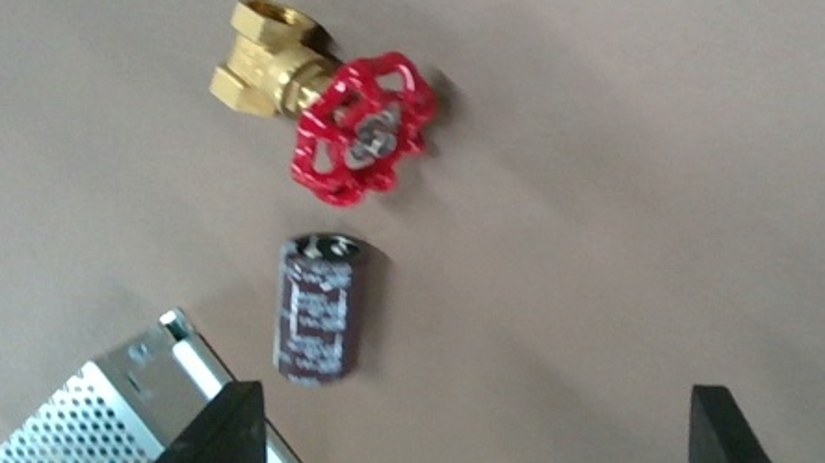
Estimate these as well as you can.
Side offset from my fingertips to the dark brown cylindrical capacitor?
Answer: 6.0 cm to the left
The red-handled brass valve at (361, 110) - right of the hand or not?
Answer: Nope
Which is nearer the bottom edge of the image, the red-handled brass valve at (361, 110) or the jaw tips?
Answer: The jaw tips
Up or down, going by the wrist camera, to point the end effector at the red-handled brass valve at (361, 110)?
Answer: Up
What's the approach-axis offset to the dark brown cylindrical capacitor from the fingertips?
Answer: 8.1 cm
